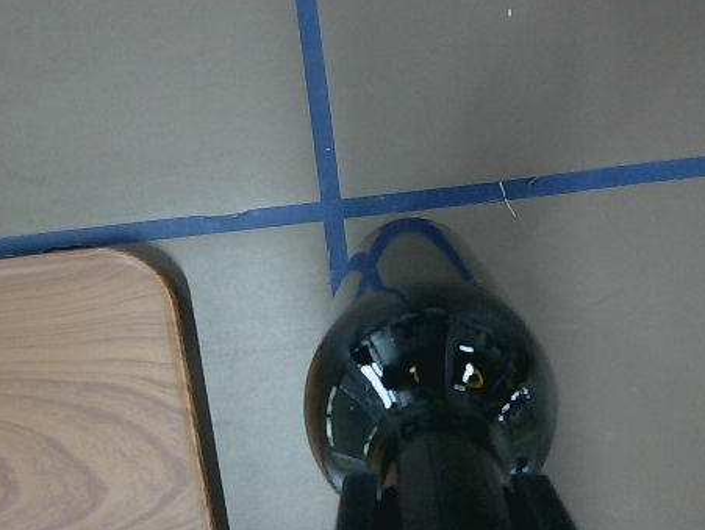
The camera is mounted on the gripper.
Tell me the distance from the viewpoint to the surface at (441, 194). Give it in centimeters. Tell me briefly.

The depth at the surface at (441, 194) is 35.9 cm.

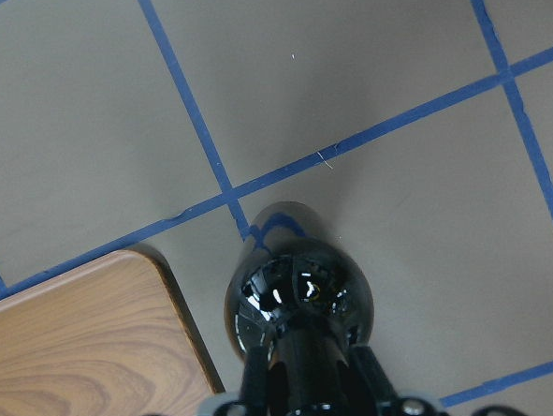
Tell me the distance from the viewpoint to the surface at (74, 67). Give it in centimeters. Tell me briefly.

The depth at the surface at (74, 67) is 38.1 cm.

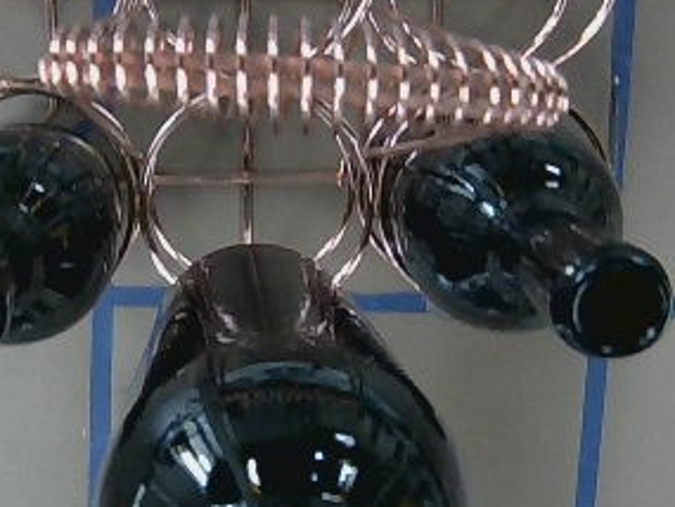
Tell me the distance from the viewpoint to the surface at (240, 418). Give it in centimeters. Tell me briefly.

The depth at the surface at (240, 418) is 19.5 cm.

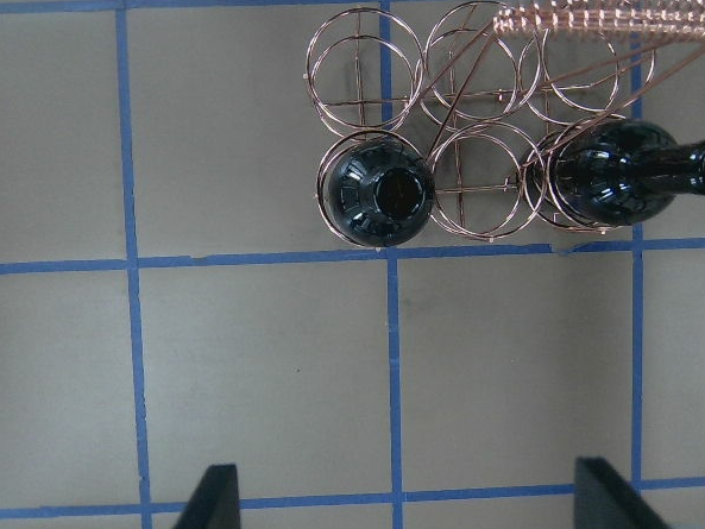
Tell me the distance from the viewpoint to the surface at (17, 356). Give it in centimeters. Tell me briefly.

The depth at the surface at (17, 356) is 52.8 cm.

